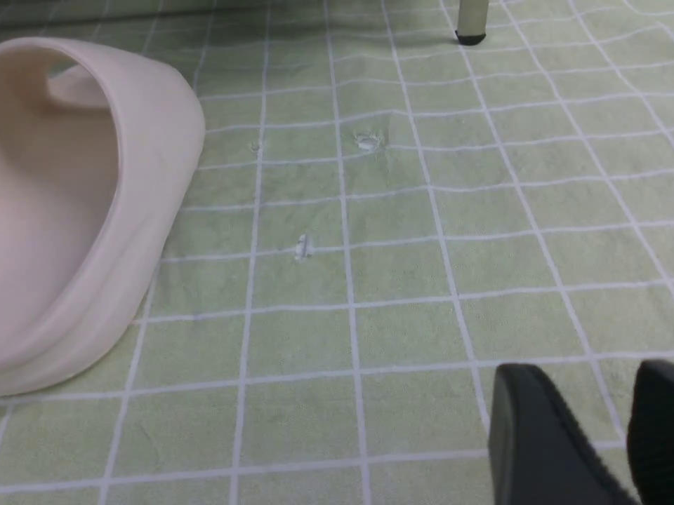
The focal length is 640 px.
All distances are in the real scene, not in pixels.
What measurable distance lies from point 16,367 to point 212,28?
1.293 feet

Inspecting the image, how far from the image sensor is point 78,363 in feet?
0.894

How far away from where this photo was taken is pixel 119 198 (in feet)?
0.891

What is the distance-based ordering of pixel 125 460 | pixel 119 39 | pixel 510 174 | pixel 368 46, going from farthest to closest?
pixel 119 39, pixel 368 46, pixel 510 174, pixel 125 460

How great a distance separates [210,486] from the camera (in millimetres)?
236

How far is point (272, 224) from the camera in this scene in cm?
34.8

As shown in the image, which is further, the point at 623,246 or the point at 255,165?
the point at 255,165

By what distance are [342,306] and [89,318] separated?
4.34 inches

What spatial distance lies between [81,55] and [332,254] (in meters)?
0.147

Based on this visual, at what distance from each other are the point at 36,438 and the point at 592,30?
17.60 inches

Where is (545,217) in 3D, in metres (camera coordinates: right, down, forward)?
(0.106, -0.018, 0.327)

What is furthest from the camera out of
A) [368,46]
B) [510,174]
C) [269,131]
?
[368,46]

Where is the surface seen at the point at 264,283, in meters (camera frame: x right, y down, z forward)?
(-0.036, 0.016, 0.315)

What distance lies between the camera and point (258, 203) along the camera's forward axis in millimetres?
364

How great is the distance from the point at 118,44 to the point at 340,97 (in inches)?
9.25

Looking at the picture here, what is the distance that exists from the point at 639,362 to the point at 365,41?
336 millimetres

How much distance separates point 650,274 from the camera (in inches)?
11.44

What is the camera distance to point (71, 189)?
1.137ft

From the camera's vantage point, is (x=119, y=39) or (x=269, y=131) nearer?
(x=269, y=131)

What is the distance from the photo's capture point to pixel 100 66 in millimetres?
285

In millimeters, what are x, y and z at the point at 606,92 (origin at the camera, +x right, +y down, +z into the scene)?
(171, -101, 410)

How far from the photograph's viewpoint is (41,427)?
0.877 feet

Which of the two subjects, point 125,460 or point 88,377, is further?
point 88,377
